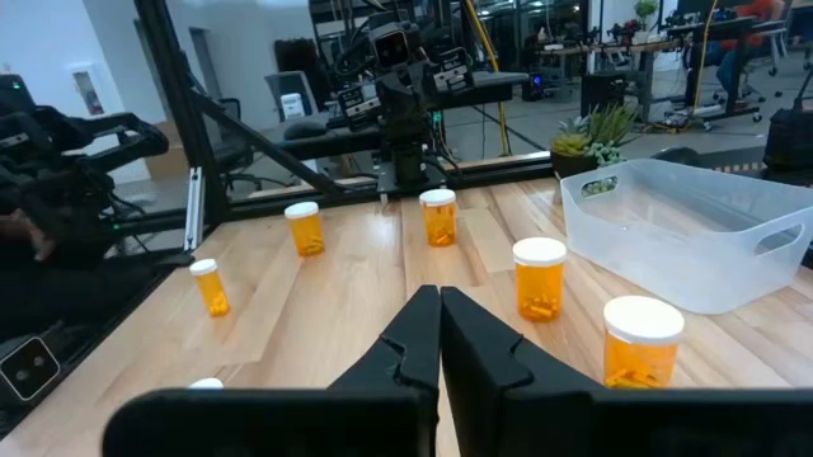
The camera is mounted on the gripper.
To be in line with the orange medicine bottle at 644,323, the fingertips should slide five inches to the right.
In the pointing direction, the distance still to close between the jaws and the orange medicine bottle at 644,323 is five inches.
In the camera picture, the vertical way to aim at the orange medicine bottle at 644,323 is down.
